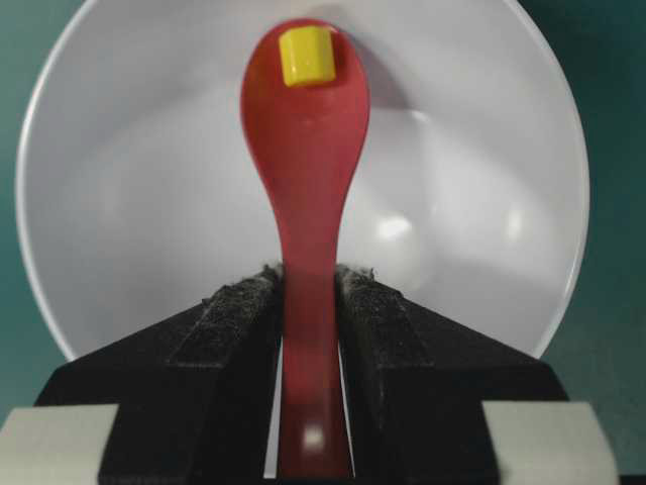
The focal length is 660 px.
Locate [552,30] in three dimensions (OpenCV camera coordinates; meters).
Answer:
(0.079, -0.075, 0.222)

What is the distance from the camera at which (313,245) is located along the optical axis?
0.167m

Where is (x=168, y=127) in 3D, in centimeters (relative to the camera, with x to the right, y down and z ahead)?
(-4.9, -4.1, 21.5)

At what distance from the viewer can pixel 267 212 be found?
22.6 centimetres

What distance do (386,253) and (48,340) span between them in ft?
0.463

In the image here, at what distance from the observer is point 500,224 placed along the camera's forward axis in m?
0.189

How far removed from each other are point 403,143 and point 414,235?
3.1 cm

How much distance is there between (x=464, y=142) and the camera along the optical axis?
0.662 ft

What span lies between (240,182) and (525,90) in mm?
99

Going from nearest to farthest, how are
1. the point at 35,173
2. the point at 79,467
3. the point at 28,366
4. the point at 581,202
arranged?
1. the point at 79,467
2. the point at 581,202
3. the point at 35,173
4. the point at 28,366

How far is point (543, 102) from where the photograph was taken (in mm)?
167

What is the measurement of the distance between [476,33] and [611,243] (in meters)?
0.101

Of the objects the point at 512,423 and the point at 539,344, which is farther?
the point at 539,344

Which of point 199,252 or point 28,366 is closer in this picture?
point 199,252

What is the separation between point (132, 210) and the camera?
0.214 metres

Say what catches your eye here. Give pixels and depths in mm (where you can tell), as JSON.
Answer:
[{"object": "spoon", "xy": [305, 172]}, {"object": "block", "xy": [308, 56]}, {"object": "bowl", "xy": [122, 202], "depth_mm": 211}]

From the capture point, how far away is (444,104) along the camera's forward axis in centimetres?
20.2

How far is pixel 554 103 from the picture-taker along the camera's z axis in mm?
165
